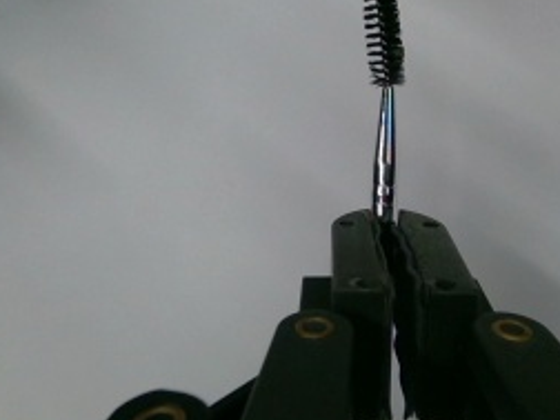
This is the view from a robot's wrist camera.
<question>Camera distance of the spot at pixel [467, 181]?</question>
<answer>I'd say 16.3 centimetres.</answer>
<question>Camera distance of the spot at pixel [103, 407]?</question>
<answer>I'd say 17.3 centimetres.</answer>
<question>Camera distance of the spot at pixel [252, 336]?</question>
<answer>I'd say 16.6 centimetres.</answer>
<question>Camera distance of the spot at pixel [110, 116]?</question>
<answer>I'd say 22.0 centimetres.</answer>
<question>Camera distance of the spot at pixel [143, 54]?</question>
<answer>I'd say 22.7 centimetres.</answer>
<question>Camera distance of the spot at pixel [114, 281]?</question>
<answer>I'd say 19.0 centimetres.</answer>
